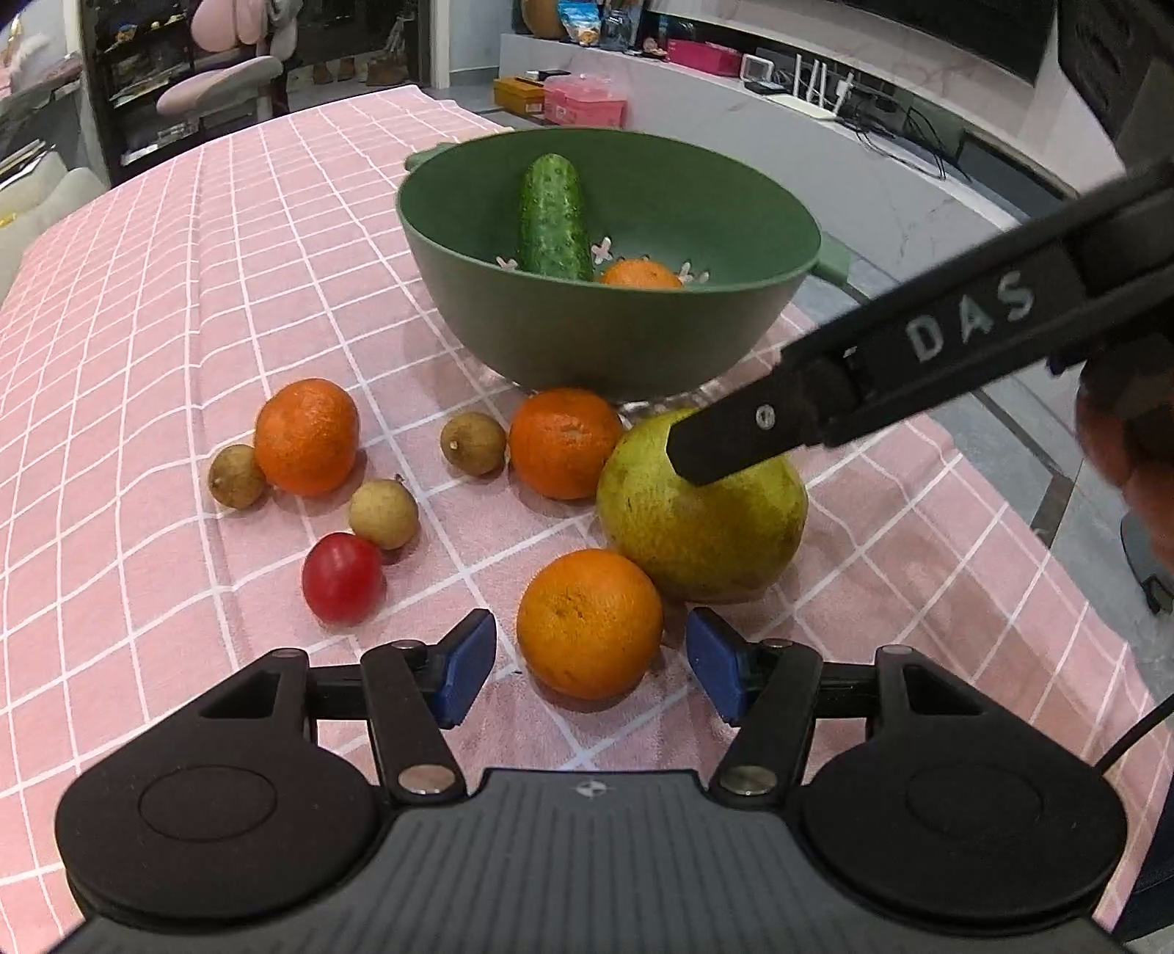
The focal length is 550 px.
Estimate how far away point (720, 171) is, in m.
0.269
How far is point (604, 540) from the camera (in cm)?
20.2
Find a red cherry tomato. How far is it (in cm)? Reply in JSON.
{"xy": [343, 578], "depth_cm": 16.2}
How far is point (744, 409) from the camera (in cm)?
11.6
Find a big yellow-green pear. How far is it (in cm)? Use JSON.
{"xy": [705, 529], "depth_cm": 14.9}
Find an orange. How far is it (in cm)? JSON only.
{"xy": [588, 632], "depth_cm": 13.4}
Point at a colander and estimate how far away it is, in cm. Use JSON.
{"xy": [610, 346], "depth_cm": 18.7}
